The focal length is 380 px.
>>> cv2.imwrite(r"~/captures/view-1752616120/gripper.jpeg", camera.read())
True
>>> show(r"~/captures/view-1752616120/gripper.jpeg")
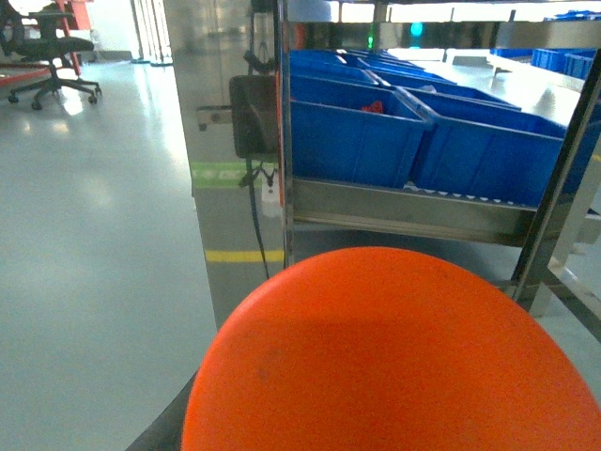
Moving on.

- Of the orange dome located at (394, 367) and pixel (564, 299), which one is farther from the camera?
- Pixel (564, 299)
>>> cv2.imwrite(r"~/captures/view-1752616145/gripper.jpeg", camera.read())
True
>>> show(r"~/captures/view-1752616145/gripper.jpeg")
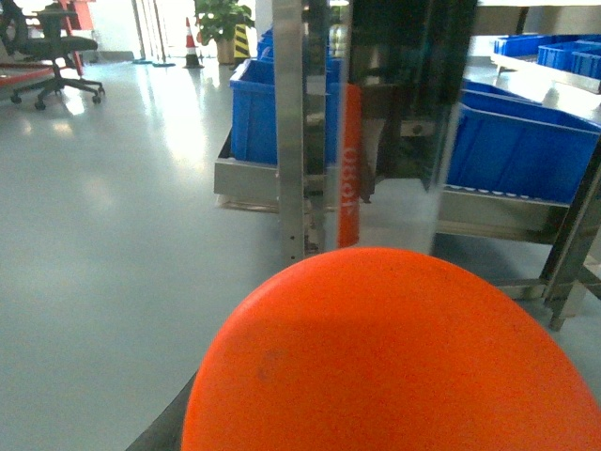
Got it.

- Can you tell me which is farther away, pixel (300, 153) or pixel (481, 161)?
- Pixel (481, 161)
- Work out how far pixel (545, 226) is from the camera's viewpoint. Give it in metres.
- Approx. 0.892 m
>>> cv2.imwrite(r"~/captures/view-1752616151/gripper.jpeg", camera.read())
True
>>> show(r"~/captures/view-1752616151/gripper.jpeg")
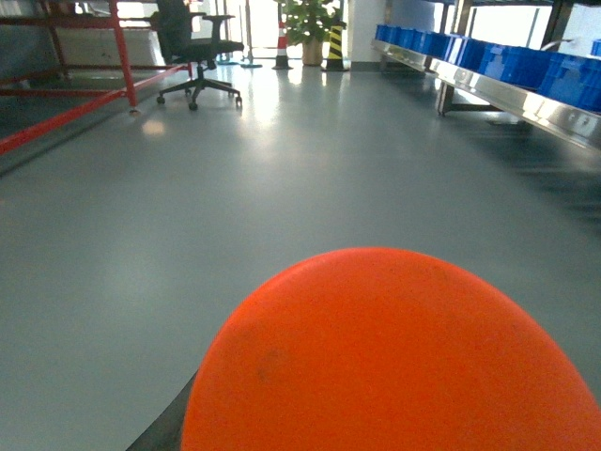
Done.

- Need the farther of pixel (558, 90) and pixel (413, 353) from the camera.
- Pixel (558, 90)
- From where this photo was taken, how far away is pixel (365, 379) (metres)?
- Approx. 0.073 m
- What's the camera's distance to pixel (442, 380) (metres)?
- Approx. 0.073 m
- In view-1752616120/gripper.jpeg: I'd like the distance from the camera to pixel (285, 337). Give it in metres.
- Approx. 0.073 m
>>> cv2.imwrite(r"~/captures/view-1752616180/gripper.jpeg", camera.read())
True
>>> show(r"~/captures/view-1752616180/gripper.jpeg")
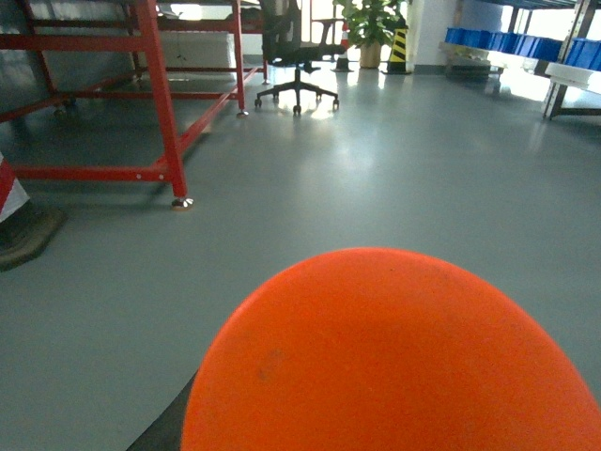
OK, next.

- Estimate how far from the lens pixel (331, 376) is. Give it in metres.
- Approx. 0.083 m
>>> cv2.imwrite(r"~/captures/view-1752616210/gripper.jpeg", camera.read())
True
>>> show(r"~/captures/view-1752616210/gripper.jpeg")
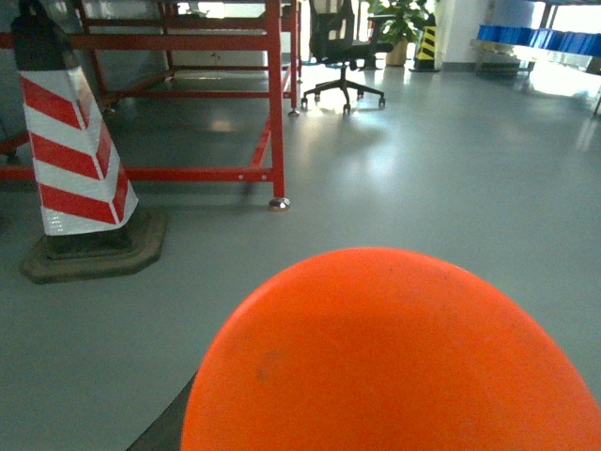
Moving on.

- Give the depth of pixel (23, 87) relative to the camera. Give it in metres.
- Approx. 0.903 m
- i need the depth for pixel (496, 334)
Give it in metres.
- Approx. 0.084 m
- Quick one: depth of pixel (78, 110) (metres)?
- Approx. 0.941 m
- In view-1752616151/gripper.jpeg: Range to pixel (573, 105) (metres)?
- Approx. 1.324 m
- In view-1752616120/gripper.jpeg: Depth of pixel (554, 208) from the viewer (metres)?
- Approx. 0.788 m
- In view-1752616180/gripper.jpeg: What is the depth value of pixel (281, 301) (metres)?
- Approx. 0.100 m
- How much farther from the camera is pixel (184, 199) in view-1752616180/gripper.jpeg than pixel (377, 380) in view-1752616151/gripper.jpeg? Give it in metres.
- 1.357 m
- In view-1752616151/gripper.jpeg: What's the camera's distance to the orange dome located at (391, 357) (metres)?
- Approx. 0.076 m
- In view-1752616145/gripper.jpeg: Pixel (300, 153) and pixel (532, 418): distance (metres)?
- Approx. 0.647 m
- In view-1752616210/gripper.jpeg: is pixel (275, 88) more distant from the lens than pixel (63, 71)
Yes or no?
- Yes
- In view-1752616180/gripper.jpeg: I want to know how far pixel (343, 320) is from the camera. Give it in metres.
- Approx. 0.094 m
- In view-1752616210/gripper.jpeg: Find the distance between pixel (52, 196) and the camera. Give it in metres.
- Approx. 1.001 m
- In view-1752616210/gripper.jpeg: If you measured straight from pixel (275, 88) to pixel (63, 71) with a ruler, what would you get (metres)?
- Approx. 0.582 m
